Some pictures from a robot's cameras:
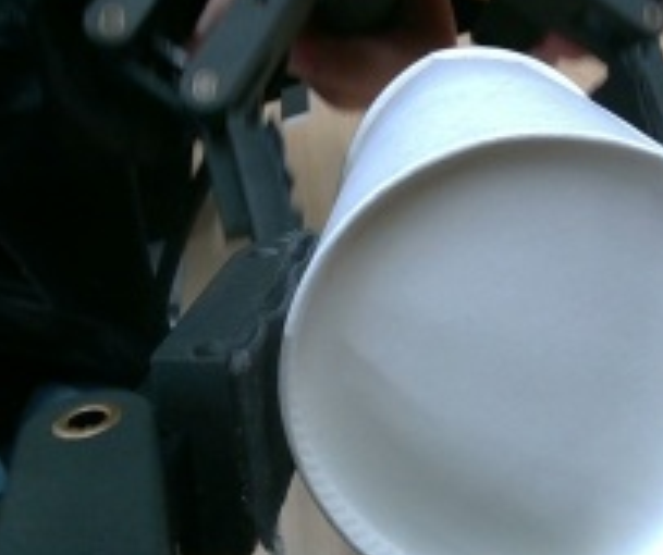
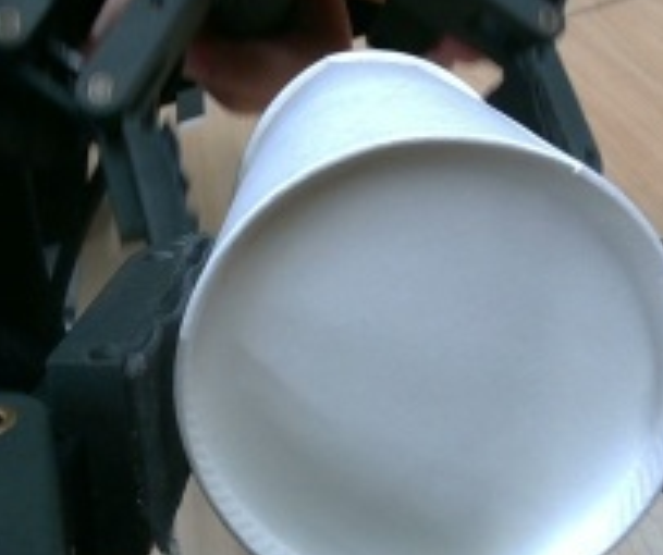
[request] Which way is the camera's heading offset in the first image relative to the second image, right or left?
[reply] left
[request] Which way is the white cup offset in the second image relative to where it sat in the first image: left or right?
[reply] left
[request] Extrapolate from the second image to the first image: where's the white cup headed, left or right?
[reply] right
